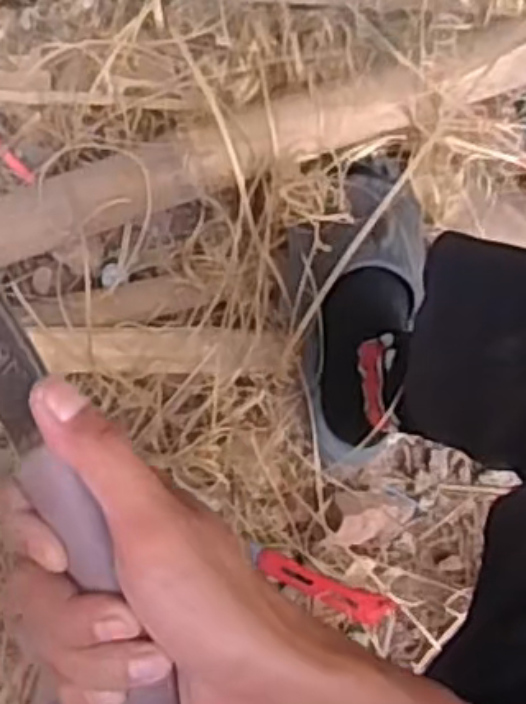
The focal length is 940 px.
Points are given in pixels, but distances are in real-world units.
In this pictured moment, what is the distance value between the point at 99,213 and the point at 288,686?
1.975ft

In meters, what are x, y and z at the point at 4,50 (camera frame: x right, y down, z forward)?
(-0.254, -0.287, 0.965)

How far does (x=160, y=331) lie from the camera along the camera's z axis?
2.928 ft

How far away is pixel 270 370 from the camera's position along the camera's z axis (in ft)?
2.940

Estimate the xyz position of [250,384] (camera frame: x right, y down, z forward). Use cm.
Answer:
(-1.2, 3.4, 90.4)

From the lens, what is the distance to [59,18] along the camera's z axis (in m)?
0.976

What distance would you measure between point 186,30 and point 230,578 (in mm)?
769

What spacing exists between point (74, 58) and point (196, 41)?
0.121 meters

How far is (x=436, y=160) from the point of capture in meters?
0.927

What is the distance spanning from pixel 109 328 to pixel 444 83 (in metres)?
0.361

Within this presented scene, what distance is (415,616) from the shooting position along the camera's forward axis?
897 millimetres

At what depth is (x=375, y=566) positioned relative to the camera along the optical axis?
36.45 inches

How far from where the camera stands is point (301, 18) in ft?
3.188

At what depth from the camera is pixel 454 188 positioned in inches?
36.61

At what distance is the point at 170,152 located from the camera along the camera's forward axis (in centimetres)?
86.0

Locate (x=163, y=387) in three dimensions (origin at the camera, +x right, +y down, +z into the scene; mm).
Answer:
(-97, 37, 916)

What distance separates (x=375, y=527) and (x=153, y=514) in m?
0.602
